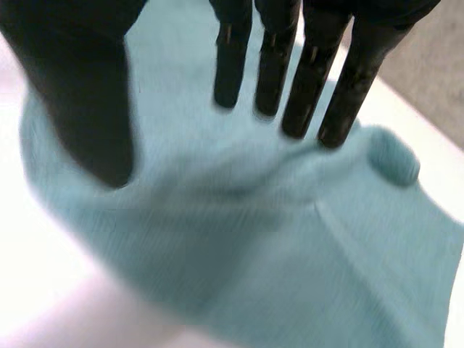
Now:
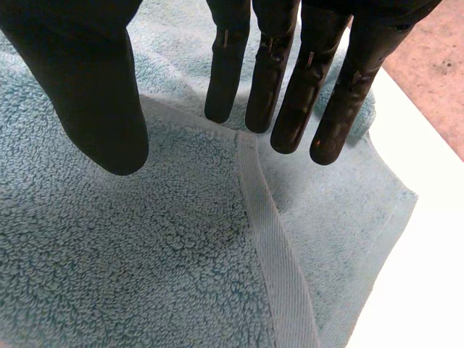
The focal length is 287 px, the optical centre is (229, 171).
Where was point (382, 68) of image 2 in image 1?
[404, 100]
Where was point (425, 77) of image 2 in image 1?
[446, 106]
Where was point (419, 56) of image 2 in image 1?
[437, 88]
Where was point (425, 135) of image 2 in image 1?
[453, 158]
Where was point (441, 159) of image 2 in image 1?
out of view
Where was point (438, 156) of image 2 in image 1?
out of view
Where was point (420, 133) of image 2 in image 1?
[448, 156]
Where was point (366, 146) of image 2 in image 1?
[416, 191]
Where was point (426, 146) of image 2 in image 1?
[457, 167]
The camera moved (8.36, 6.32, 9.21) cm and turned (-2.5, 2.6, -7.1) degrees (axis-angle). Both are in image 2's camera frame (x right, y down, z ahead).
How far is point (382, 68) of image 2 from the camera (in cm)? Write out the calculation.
Match in image 1: (404, 100)
Lens distortion: small
Without the rotation = (404, 100) rotated by (2.5, -2.6, 7.1) degrees = (396, 110)
Shift in y = 110 - 68 = 42 px
Pixels from centre = 110 - 171 = -61 px
Depth = (focal length · move down - pixels from centre · move ahead) / shift = (287 · 6.32 - (-61) · 9.21) / 42 = (1813.84 - (-561.81)) / 42 = 2375.65 / 42 = 56.6 cm
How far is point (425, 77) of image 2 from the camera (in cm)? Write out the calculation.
Match in image 1: (446, 106)
Lens distortion: small
Without the rotation = (446, 106) rotated by (2.5, -2.6, 7.1) degrees = (435, 121)
Shift in y = 121 - 77 = 44 px
Pixels from centre = 121 - 171 = -50 px
Depth = (focal length · move down - pixels from centre · move ahead) / shift = (287 · 6.32 - (-50) · 9.21) / 44 = (1813.84 - (-460.5)) / 44 = 2274.34 / 44 = 51.7 cm
